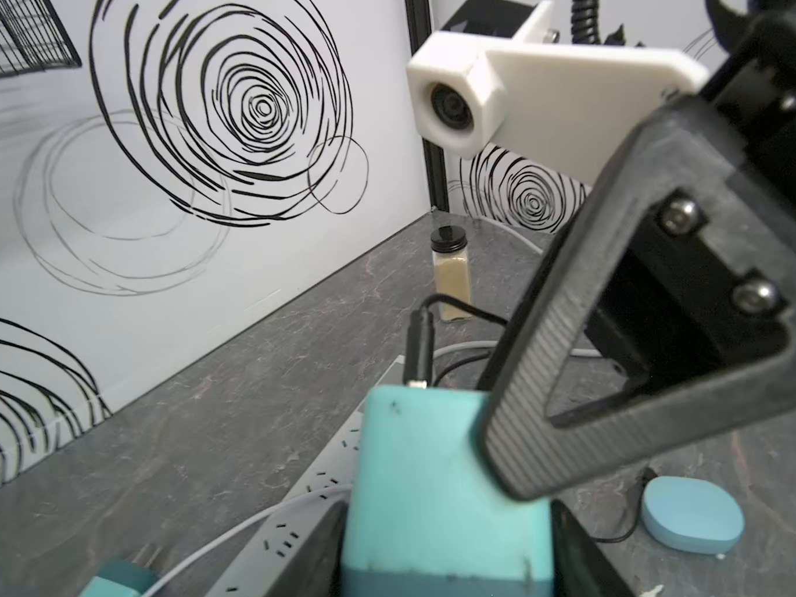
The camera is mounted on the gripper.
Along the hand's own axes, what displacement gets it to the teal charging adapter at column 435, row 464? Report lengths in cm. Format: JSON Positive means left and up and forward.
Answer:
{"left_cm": 0.2, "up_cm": 2.3, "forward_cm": -0.8}
